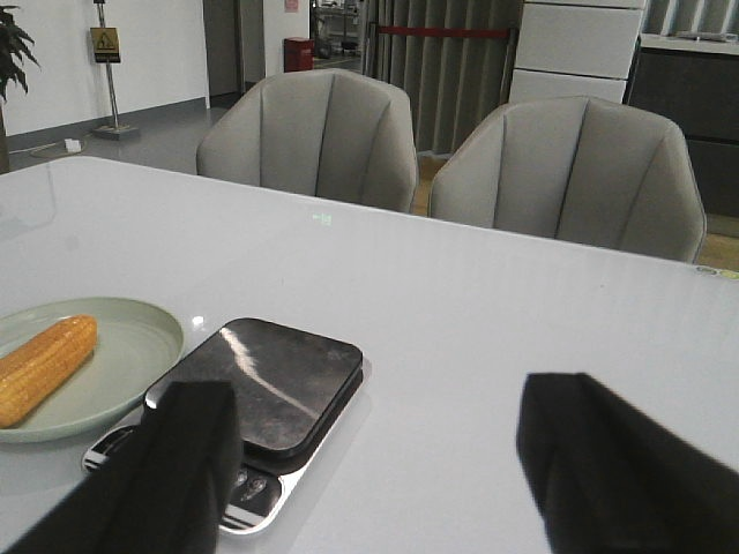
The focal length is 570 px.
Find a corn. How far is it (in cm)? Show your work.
Pixel: (31, 372)
Edges: (22, 345), (58, 384)
Span in the image = sqrt((58 - 22)^2 + (384 - 345)^2) = 53 px
Actual span: about 4.2 cm
Depth = focal length * actual span / span in the image = 570 * 4.2 / 53 = 45.2 cm
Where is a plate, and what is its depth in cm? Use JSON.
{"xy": [140, 337], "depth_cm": 55.2}
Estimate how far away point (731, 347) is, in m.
0.619
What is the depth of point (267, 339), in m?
0.508
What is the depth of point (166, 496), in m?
0.076
